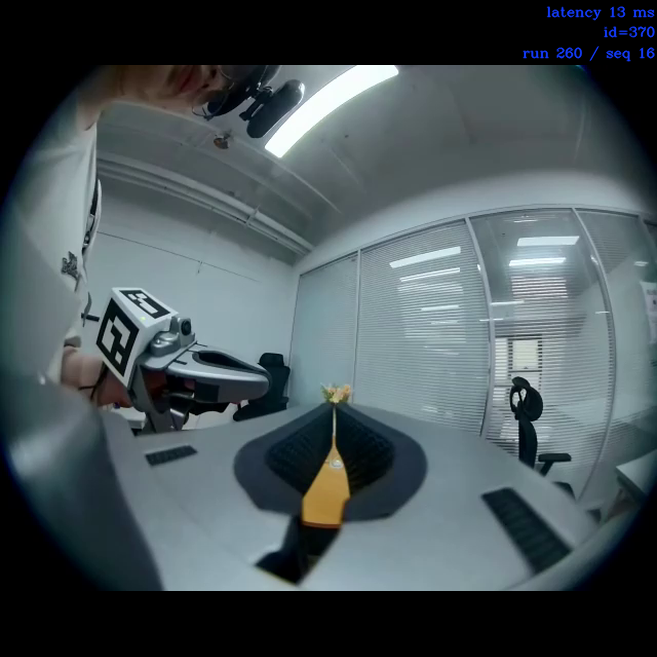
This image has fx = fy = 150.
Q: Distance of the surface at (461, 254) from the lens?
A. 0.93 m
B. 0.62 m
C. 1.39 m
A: A. 0.93 m
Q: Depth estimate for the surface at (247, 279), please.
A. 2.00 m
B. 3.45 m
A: A. 2.00 m
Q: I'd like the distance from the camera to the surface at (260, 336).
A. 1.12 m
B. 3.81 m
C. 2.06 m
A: C. 2.06 m
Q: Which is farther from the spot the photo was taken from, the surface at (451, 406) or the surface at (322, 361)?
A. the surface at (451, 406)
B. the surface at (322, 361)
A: B. the surface at (322, 361)
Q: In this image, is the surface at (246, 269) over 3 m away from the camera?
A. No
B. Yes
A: A. No
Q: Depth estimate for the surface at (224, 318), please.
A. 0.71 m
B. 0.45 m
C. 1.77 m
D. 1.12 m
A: C. 1.77 m
